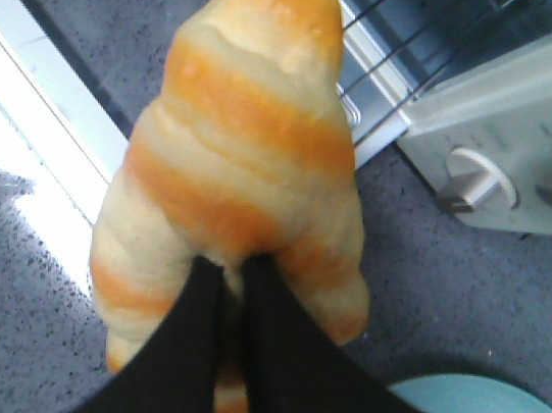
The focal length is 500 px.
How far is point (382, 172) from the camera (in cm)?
30.8
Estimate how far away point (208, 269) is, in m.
0.104
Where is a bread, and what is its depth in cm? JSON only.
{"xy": [237, 170], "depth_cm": 10.6}
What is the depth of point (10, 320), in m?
0.272
